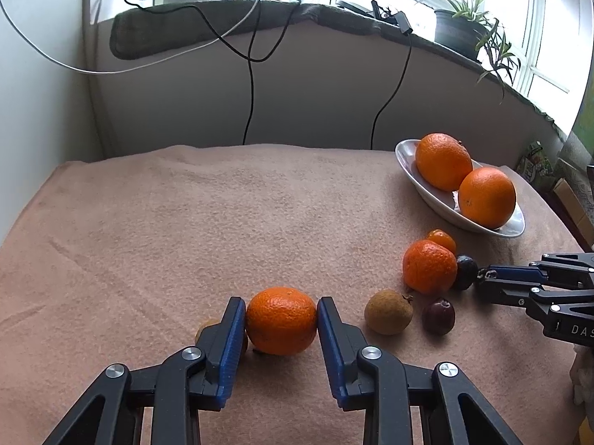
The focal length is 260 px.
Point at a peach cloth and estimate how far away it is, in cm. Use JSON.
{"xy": [202, 227], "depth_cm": 18.7}
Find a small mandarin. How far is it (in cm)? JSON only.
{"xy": [281, 321], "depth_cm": 10.8}
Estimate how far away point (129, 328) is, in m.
0.12
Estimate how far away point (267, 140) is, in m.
0.42
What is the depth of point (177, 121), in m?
0.36
